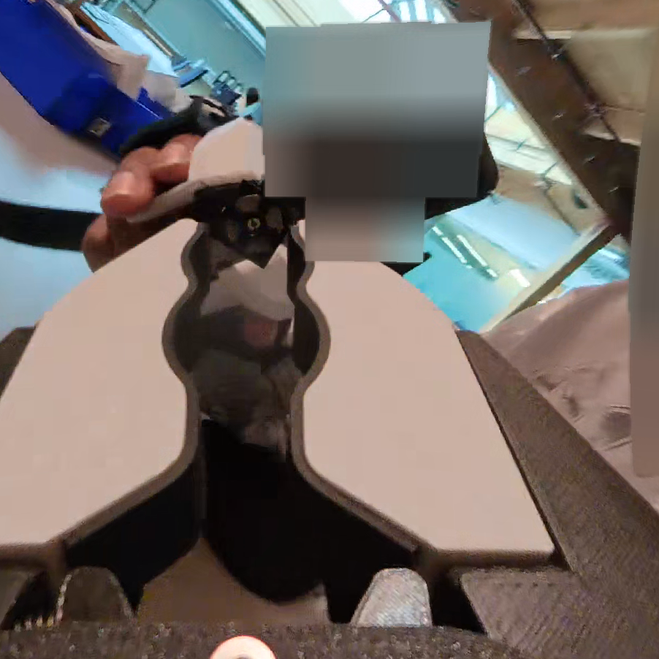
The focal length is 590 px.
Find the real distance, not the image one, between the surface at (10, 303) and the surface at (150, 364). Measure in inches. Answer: 12.8 inches
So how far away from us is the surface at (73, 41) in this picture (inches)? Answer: 31.6 inches
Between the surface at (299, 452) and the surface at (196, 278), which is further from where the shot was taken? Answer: the surface at (196, 278)
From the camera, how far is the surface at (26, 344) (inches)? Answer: 3.3 inches
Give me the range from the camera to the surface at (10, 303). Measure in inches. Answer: 14.0 inches
